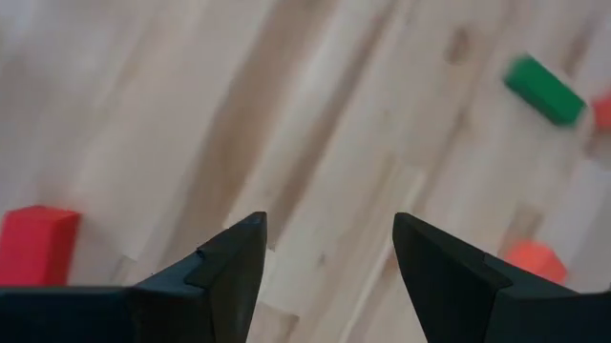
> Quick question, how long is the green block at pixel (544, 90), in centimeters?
8
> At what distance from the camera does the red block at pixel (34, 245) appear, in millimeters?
180
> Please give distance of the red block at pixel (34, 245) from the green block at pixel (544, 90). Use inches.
15
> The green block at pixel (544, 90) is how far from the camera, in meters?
0.26
